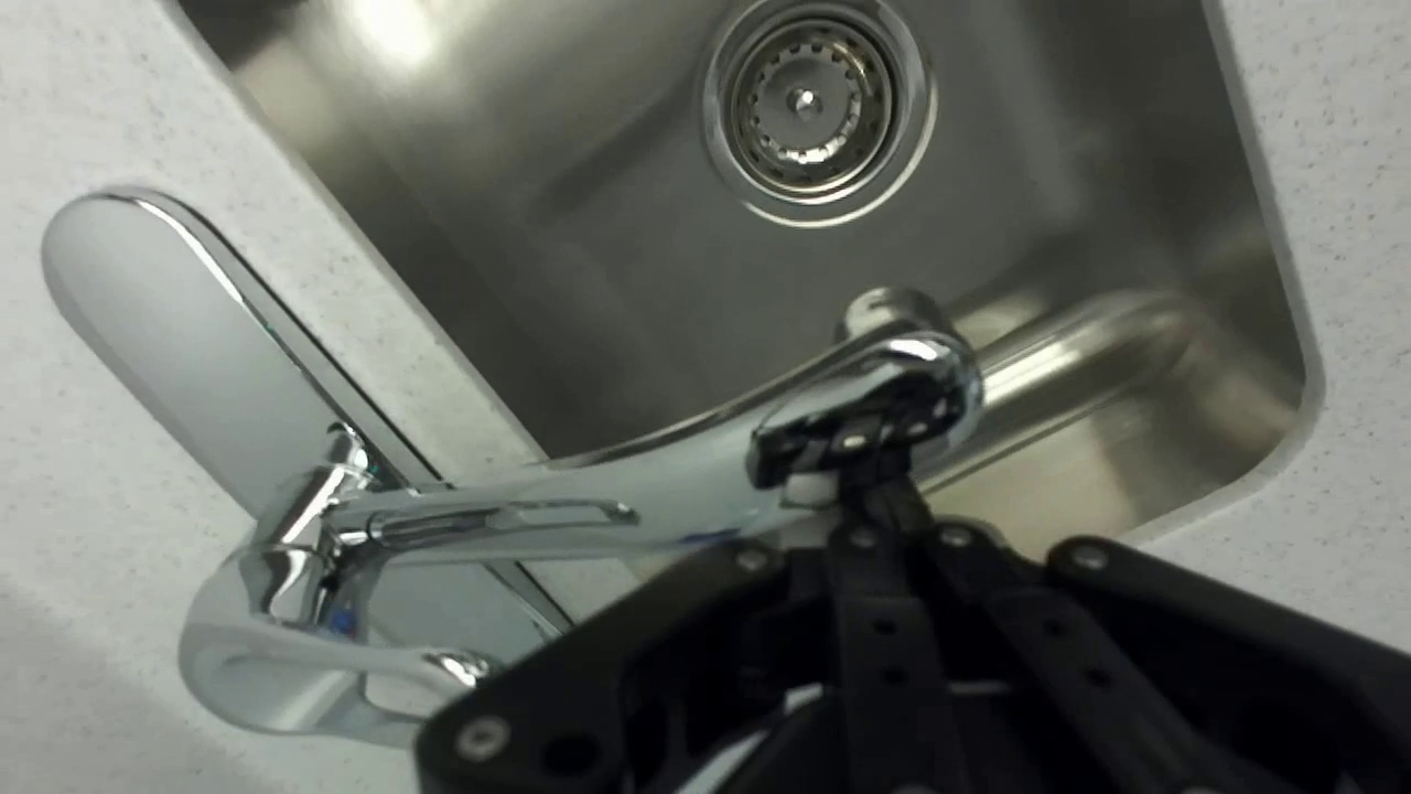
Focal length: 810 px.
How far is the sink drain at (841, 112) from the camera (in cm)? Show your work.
Real size ≈ 11.5 cm
Endpoints: (704, 112), (933, 112)
Size in pixels = 933 − 704 = 229 px
Depth = focal length × real size ÷ size in pixels = 810 × 11.5 ÷ 229 = 40.7 cm
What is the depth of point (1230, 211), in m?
0.304
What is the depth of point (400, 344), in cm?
28.5
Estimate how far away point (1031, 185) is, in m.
0.411
